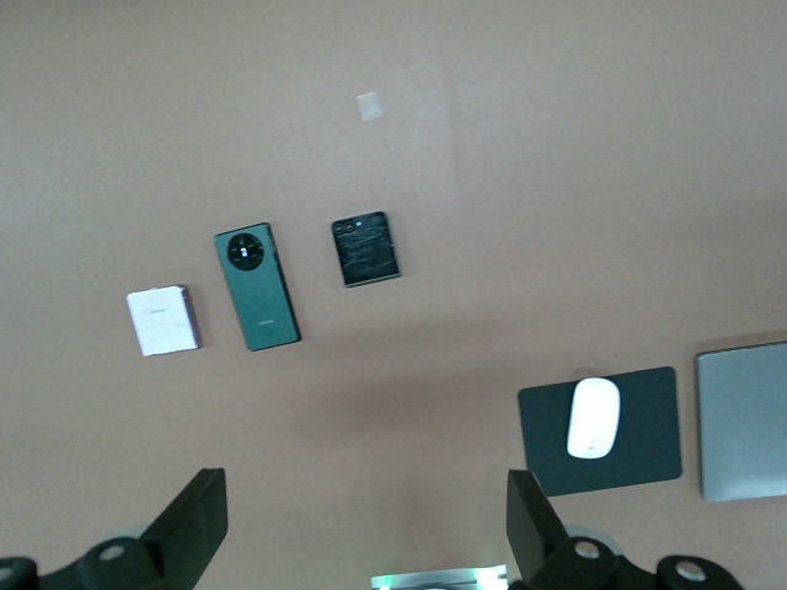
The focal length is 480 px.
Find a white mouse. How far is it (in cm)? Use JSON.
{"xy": [594, 417], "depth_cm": 61.5}
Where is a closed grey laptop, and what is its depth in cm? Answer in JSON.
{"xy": [743, 422], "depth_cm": 62.1}
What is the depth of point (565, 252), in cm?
59.4
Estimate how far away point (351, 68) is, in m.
0.559
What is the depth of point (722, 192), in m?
0.573
